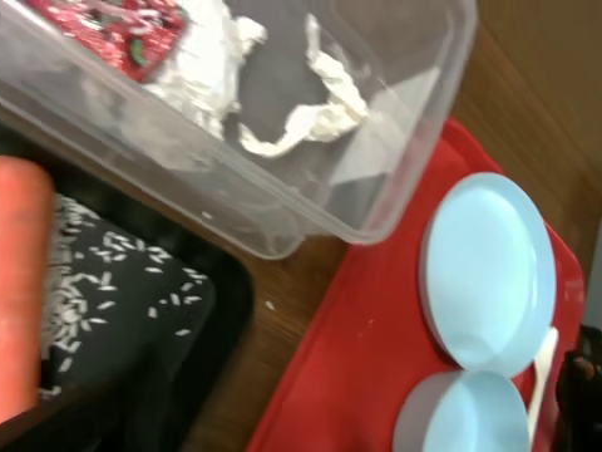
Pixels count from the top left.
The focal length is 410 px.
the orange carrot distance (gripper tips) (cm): 16.3
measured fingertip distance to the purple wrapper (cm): Can't see any purple wrapper.
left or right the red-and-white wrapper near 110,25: left
